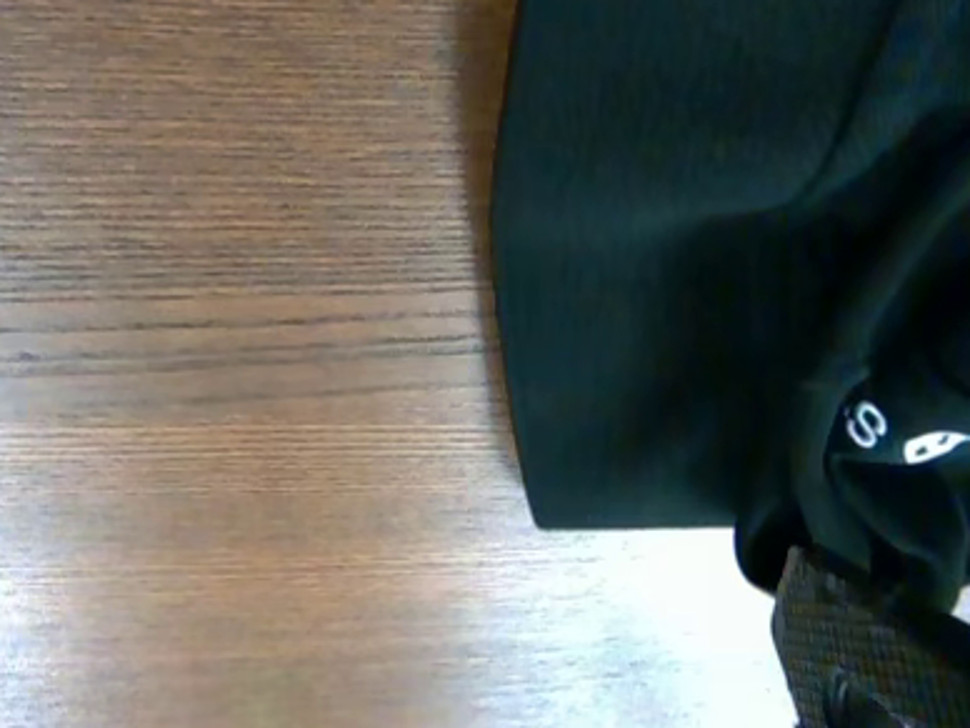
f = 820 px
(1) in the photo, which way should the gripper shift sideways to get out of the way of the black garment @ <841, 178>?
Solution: left
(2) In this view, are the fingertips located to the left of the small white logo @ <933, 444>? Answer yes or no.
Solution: yes
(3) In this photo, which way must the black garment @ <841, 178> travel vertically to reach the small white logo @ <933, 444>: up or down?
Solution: down
